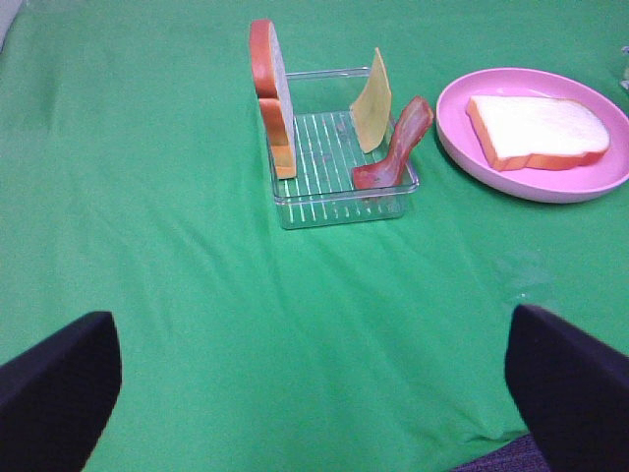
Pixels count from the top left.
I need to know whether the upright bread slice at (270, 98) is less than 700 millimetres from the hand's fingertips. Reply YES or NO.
YES
